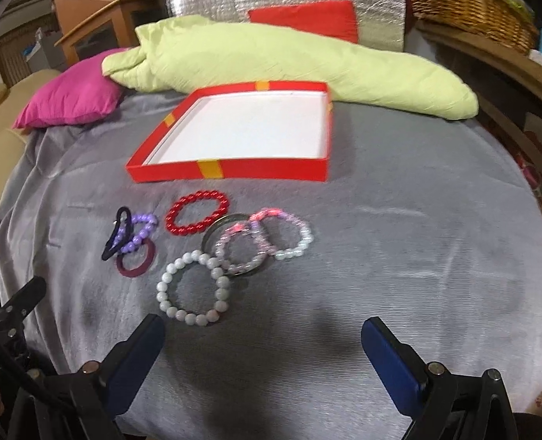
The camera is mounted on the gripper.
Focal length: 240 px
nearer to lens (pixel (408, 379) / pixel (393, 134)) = pixel (408, 379)
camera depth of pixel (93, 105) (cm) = 44.5
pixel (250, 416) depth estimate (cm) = 12.7
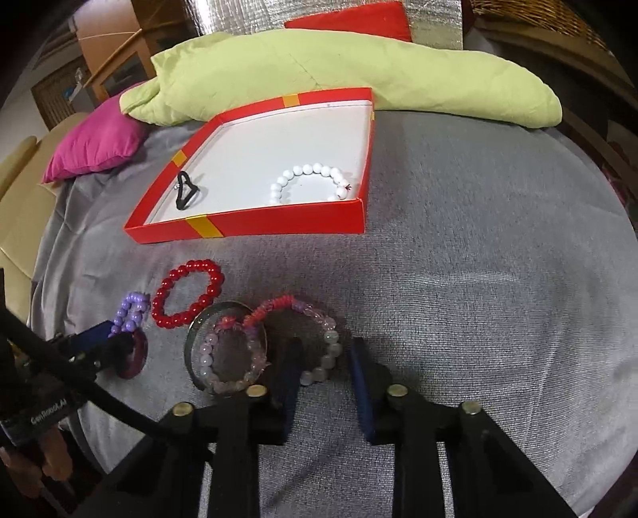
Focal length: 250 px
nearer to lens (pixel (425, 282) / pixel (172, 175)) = pixel (425, 282)
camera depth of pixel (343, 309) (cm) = 14.1
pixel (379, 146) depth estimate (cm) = 22.7
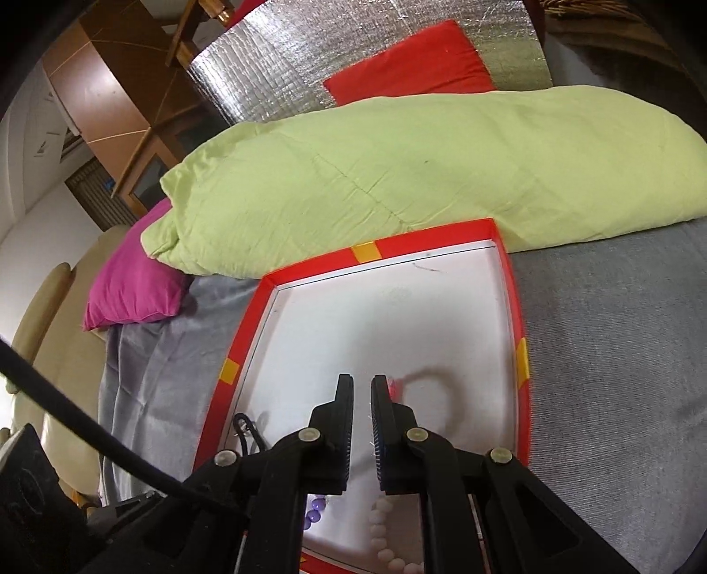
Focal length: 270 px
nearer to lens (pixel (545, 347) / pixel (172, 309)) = pixel (545, 347)
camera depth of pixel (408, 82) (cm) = 47.6
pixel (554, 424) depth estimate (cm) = 12.0
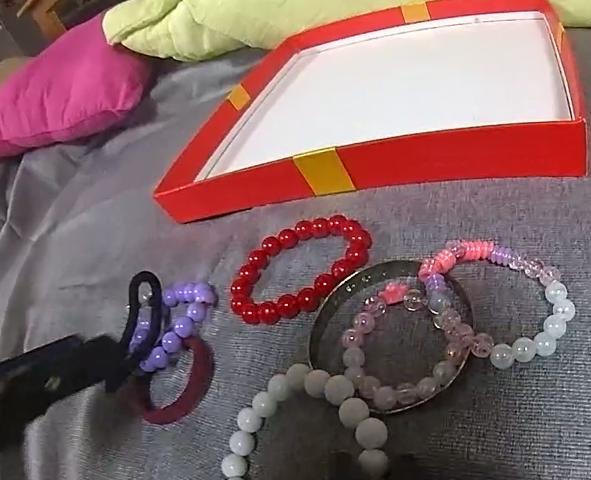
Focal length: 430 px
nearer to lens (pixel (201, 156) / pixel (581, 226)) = pixel (581, 226)
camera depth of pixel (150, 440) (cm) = 17.2
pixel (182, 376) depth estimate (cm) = 18.7
